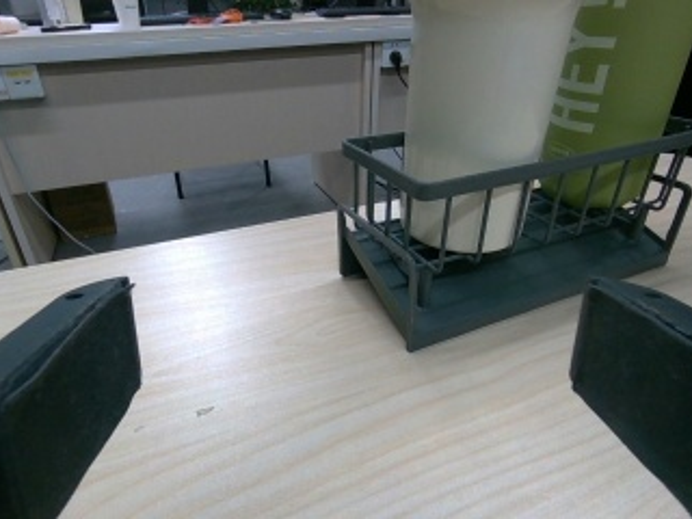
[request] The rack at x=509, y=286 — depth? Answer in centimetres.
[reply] Close to 31.3 cm.
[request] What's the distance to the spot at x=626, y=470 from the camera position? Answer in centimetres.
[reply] Around 21.8 cm.
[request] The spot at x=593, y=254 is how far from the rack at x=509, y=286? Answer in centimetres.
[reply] Straight line: 8.4 cm.
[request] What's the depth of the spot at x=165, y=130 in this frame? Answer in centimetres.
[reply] The depth is 140.2 cm.
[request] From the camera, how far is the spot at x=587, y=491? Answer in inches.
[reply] Roughly 8.2 in.
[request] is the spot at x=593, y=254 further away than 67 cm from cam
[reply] nope
